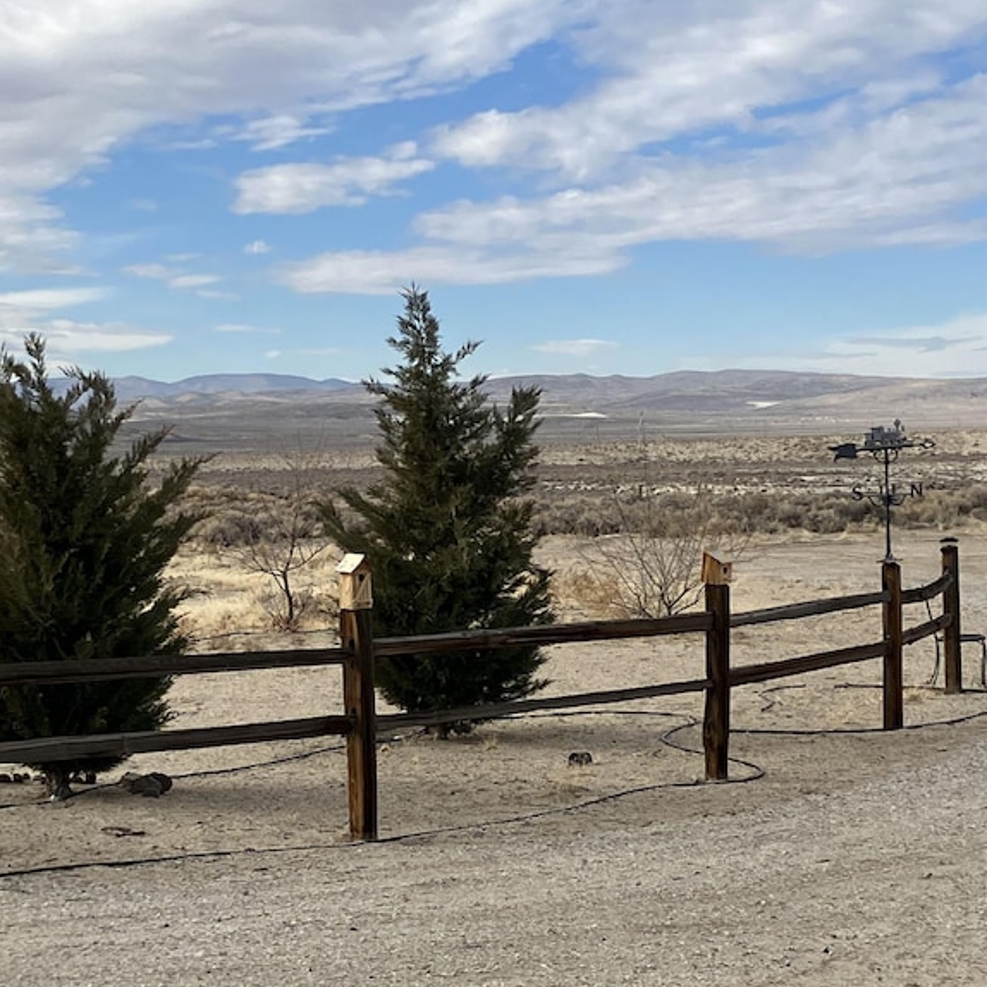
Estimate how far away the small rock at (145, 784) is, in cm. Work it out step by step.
Opposite edges: (119, 785), (172, 784)
Real size ≈ 35.2 cm
Apparent size = sqrt((172 - 119)^2 + (785 - 784)^2) = 53 px
Focal length ≈ 1420 px
Distance = focal length * real size / apparent size = 1420 * 35.2 / 53 = 943.1 cm
